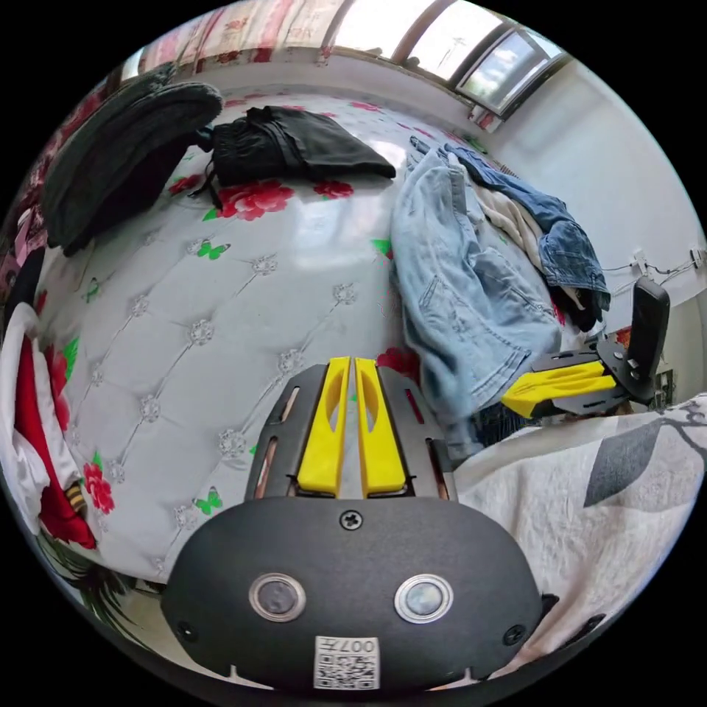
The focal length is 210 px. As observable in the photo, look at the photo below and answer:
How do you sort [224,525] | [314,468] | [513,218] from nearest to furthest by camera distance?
[224,525] < [314,468] < [513,218]

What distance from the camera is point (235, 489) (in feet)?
0.511

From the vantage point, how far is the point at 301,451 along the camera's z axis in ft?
0.225

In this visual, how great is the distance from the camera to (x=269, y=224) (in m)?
0.236

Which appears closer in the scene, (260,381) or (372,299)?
(260,381)

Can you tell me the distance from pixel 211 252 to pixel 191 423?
7.98 inches

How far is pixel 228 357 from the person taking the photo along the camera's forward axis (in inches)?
7.29

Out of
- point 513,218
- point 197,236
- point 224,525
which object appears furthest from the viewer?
point 513,218

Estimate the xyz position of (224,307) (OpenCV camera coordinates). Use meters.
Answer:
(-0.143, -0.056, 0.195)

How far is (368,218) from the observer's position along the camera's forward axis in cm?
28.9

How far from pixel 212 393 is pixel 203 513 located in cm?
12.7

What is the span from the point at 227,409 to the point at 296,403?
0.439ft

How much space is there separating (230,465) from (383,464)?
17.3 cm

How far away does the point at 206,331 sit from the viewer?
184 millimetres

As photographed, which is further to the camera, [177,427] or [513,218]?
[513,218]

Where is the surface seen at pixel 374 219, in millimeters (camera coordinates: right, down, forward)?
(31, -228, 292)

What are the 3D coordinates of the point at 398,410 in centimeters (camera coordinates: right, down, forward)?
(1.9, 2.2, 8.6)

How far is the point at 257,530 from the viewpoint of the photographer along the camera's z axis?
4.1 centimetres

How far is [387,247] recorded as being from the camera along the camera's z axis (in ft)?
0.924

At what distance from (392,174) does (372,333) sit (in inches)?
14.41

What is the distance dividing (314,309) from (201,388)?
0.146 meters

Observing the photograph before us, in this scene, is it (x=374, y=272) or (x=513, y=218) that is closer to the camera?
(x=374, y=272)

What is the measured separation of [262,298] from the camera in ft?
0.690
